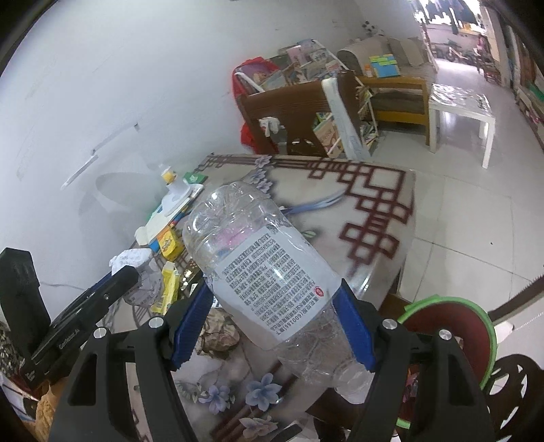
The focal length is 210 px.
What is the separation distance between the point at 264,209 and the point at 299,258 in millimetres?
31

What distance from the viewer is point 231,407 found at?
0.243 metres

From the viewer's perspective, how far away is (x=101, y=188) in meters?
0.649

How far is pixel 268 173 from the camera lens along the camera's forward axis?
23.15 inches

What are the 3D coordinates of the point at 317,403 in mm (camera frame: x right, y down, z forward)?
(70, 264, 232)

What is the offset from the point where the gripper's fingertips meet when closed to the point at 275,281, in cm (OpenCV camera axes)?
(0.1, -1.3, -3.3)

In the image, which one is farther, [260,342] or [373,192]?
[373,192]

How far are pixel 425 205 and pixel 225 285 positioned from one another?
1.376 m

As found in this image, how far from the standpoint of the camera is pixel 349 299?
3.56 inches

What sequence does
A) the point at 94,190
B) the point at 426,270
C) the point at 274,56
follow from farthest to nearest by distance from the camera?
the point at 274,56, the point at 426,270, the point at 94,190

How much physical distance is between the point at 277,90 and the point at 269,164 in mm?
231

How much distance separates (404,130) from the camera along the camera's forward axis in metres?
1.501

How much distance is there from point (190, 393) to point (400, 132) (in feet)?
7.149

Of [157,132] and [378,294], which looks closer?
[378,294]

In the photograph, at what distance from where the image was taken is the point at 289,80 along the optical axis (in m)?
1.001

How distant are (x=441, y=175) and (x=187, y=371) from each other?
5.563ft

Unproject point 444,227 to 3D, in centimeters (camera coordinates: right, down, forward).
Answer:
(99.4, -1.3, 90.7)

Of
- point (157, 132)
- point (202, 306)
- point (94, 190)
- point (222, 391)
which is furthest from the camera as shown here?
point (157, 132)

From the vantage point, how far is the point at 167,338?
0.068 meters

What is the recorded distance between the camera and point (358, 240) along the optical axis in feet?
1.098

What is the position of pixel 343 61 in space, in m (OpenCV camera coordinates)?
(0.588, -1.393, 1.235)

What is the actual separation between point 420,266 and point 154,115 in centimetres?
147.9

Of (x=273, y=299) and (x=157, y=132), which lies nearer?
(x=273, y=299)

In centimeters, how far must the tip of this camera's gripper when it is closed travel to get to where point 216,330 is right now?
23.0

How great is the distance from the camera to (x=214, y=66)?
0.811 m

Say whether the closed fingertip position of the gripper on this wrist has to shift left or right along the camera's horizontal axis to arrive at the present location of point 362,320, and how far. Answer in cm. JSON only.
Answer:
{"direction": "right", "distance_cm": 3.6}

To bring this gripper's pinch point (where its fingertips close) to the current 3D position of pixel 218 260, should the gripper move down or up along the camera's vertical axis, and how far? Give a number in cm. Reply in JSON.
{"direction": "up", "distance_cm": 2.2}
